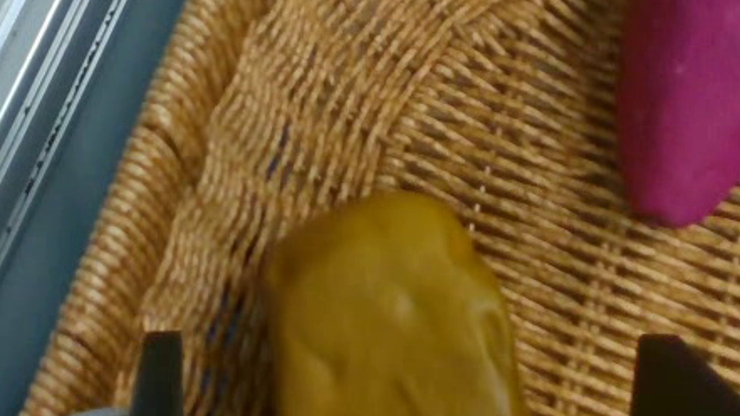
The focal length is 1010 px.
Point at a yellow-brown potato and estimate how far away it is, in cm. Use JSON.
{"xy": [396, 280], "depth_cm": 21.6}
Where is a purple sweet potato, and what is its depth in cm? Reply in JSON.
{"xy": [707, 62], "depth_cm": 23.6}
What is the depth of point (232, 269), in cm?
24.5
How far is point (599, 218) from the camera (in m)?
0.263
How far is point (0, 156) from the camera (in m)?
0.371
